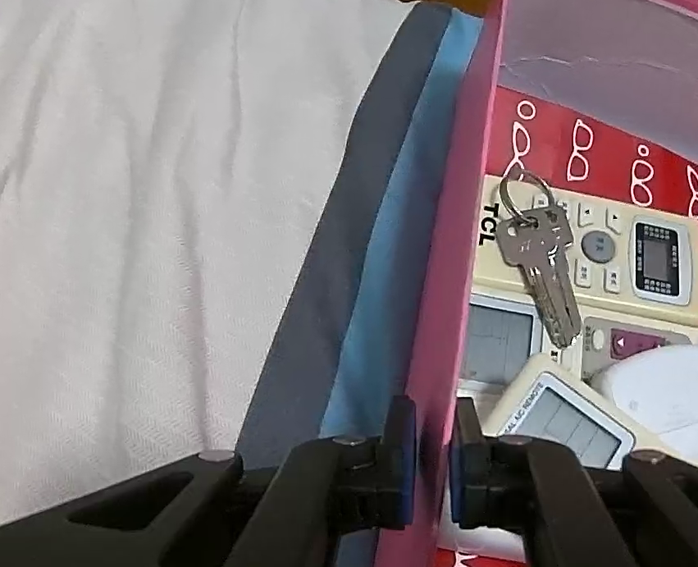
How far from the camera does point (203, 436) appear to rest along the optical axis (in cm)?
23.0

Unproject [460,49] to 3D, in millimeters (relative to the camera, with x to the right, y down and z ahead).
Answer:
(66, -144, 355)

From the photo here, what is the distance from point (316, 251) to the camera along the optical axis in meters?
0.28

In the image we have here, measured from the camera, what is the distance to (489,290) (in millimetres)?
246

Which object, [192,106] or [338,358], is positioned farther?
[192,106]

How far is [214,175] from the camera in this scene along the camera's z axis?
0.29 metres

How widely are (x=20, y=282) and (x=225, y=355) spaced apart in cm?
10.5

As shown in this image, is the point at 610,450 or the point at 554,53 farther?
the point at 554,53

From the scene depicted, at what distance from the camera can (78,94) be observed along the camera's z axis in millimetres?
311

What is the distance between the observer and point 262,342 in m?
0.25

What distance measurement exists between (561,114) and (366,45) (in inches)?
4.98

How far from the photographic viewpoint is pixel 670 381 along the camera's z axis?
0.21m

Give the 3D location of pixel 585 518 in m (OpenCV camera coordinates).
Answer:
(0.029, 0.030, 0.071)

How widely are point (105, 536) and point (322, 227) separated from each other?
220 mm

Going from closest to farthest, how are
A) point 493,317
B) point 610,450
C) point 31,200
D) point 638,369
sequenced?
point 610,450 < point 638,369 < point 493,317 < point 31,200

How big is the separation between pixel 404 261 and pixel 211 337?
0.09 m

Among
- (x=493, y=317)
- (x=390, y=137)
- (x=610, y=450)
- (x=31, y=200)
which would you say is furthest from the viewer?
(x=390, y=137)

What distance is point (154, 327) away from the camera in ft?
0.82

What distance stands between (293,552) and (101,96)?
0.31 metres

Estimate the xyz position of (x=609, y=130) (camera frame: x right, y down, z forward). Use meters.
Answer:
(0.136, -0.081, 0.297)

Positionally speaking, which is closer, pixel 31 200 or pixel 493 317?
pixel 493 317

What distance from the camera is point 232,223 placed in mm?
278

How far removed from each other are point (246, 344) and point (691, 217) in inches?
9.16
